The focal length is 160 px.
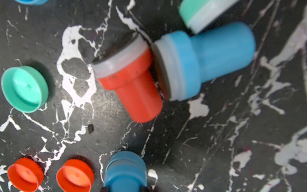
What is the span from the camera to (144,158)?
106 millimetres

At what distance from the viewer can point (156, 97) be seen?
0.253ft

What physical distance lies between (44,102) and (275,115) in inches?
5.05

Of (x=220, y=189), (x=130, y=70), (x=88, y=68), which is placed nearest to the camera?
(x=130, y=70)

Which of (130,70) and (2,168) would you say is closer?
(130,70)

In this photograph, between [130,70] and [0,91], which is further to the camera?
[0,91]

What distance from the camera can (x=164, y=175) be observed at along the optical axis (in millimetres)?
109

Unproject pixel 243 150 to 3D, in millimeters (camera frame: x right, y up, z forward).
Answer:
(49, -29, 100)

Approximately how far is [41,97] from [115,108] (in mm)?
44

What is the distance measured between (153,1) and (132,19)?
12 mm

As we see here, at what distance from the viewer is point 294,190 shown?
10.7 centimetres

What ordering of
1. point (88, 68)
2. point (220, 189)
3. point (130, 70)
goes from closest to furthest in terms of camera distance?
point (130, 70) → point (88, 68) → point (220, 189)

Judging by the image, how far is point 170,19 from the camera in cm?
8.0

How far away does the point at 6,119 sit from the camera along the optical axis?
3.99 inches

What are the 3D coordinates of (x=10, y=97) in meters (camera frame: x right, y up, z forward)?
(-0.090, -0.001, 0.089)

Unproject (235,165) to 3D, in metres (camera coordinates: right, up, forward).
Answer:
(0.047, -0.038, 0.104)

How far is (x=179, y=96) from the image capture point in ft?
0.221

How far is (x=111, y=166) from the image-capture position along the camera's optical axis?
0.091 metres

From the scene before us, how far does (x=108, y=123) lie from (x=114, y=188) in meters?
0.035

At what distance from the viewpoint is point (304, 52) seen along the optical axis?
84 millimetres

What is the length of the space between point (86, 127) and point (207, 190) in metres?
0.087

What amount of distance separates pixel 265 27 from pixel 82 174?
0.132m

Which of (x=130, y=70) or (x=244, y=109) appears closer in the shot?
(x=130, y=70)
